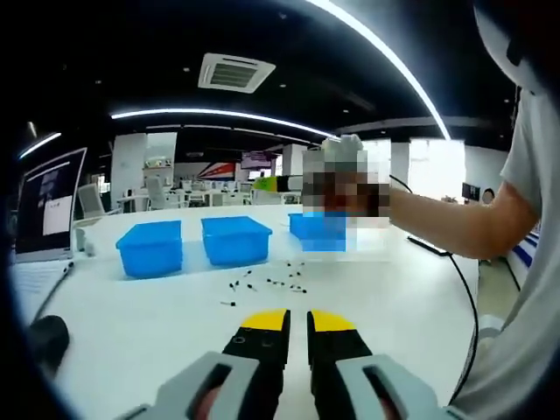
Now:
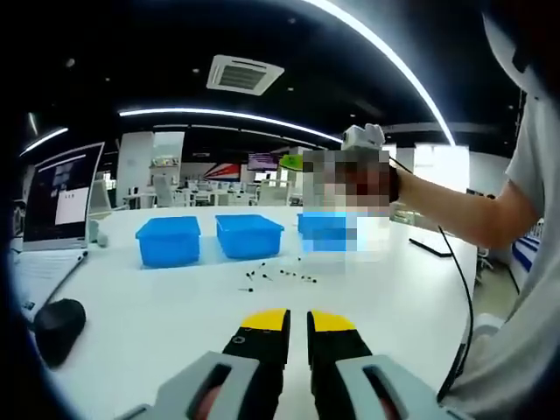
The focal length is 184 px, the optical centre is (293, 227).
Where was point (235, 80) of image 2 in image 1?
[227, 78]
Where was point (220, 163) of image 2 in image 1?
[214, 162]
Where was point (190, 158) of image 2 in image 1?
[183, 159]
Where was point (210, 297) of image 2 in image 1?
[191, 310]
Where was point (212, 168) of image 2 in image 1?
[206, 168]
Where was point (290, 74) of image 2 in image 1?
[281, 71]
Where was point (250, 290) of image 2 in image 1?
[232, 303]
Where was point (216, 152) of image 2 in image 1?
[210, 152]
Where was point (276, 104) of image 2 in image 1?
[269, 101]
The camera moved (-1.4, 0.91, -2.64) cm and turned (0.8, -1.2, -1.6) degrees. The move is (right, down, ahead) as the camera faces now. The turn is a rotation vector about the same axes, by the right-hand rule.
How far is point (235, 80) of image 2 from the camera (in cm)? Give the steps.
Same point in image 1: (227, 78)
Lens distortion: too large to triangulate
Estimated depth ~ 190.2 cm
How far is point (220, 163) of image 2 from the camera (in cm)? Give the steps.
Same point in image 1: (214, 162)
Lens distortion: too large to triangulate
Estimated depth ~ 477.7 cm
